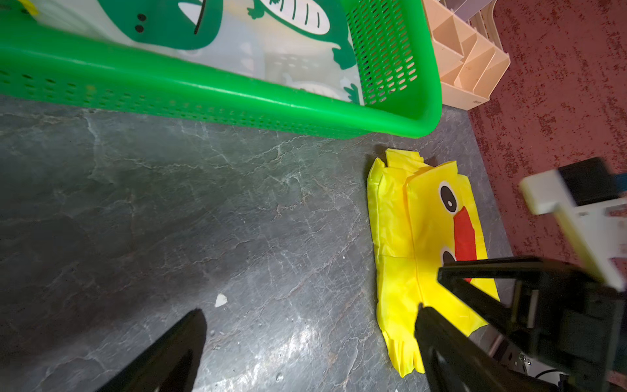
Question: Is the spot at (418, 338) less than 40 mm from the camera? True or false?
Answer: False.

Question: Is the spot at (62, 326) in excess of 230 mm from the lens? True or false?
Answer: False.

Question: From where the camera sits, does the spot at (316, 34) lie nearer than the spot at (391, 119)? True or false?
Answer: False.

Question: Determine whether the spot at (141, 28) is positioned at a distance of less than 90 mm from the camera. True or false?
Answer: False.

